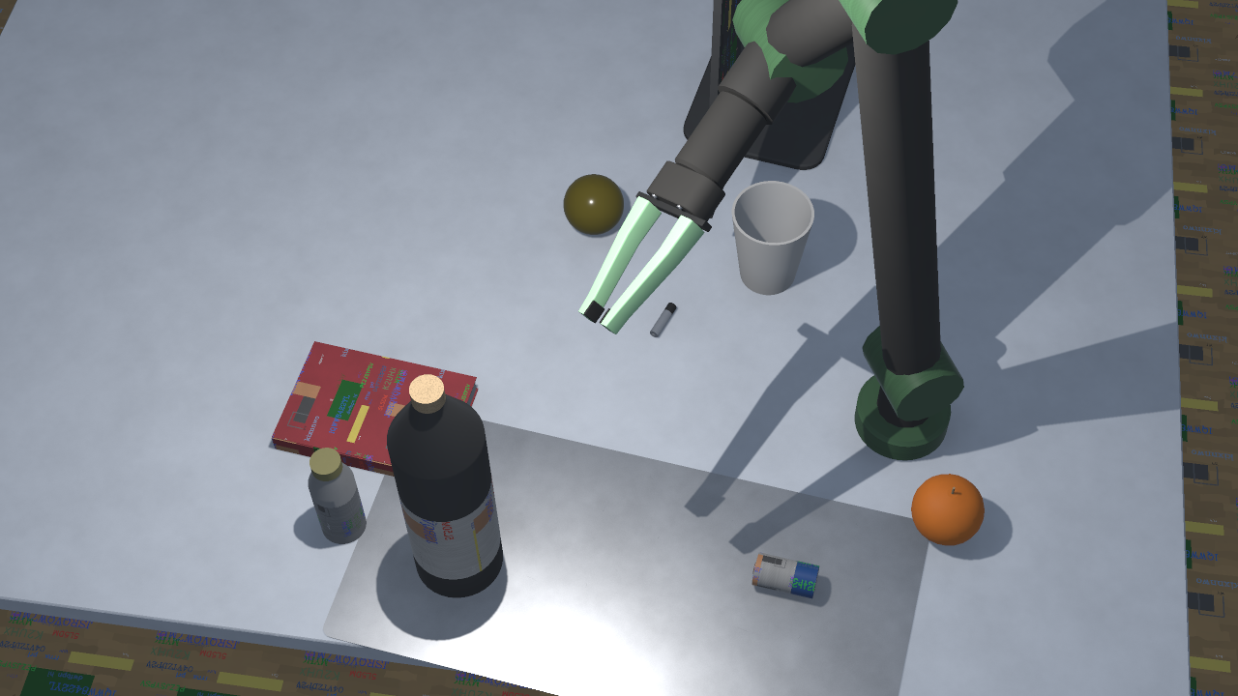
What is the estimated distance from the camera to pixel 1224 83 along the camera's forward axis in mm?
2964

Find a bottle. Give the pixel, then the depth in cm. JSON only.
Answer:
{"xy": [336, 497], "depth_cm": 169.7}

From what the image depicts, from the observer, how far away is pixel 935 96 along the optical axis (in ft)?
6.90

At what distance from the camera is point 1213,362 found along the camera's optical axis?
2.64m

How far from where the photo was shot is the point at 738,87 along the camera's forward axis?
1.49m

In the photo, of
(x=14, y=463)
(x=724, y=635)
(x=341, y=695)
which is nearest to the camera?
(x=724, y=635)

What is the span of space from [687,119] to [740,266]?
239 millimetres

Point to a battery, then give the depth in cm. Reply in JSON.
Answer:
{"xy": [785, 575], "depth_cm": 170.8}

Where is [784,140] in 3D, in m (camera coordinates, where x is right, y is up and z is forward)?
(0.194, 0.243, 2.053)

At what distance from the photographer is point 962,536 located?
1.72 metres

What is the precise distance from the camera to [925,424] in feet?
5.91

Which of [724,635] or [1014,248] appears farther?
[1014,248]

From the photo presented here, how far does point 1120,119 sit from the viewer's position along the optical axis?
2077mm

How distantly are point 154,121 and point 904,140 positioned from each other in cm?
105.9

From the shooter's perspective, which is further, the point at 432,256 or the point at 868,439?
the point at 432,256

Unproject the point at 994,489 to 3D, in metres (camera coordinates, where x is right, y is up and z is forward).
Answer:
(0.385, -0.145, 1.795)

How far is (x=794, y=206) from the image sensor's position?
1.90 m

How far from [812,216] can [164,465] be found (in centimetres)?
72.9

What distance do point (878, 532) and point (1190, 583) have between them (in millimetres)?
865
